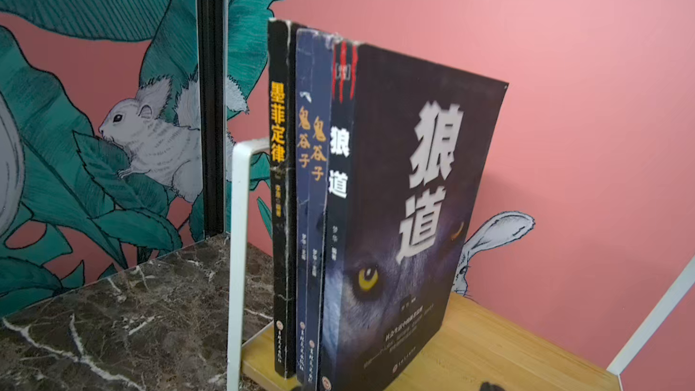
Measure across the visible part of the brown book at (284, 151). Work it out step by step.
True span ≈ 20.7 cm
Edge pixels: (284, 20), (284, 378)
Span in pixels = 378 − 20 = 358 px
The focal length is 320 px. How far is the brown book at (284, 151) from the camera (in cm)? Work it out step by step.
Depth = focal length × true span ÷ span in pixels = 320 × 20.7 ÷ 358 = 18.5 cm
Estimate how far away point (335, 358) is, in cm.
18.1
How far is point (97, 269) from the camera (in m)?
0.574
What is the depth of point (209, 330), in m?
0.497
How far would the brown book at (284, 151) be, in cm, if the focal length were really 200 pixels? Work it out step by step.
Depth = focal length × true span ÷ span in pixels = 200 × 20.7 ÷ 358 = 11.6 cm
